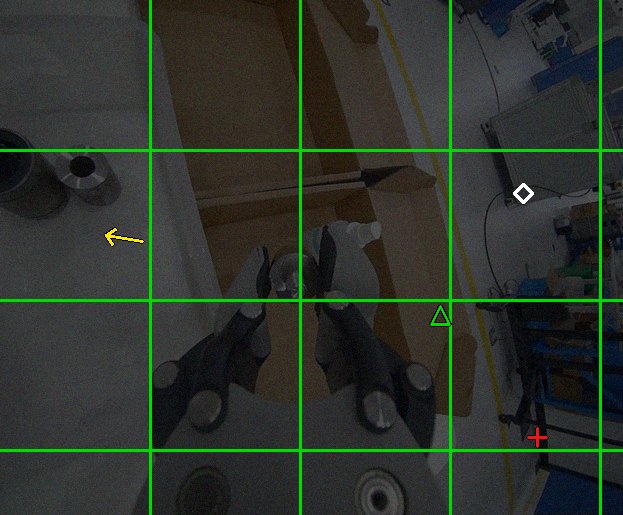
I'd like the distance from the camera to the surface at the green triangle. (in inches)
18.1 inches
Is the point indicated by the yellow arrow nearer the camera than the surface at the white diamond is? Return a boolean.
true
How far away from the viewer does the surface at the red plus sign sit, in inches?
81.6 inches
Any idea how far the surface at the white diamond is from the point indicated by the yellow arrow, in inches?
122.8 inches
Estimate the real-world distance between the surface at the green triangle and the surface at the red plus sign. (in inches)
126.7 inches
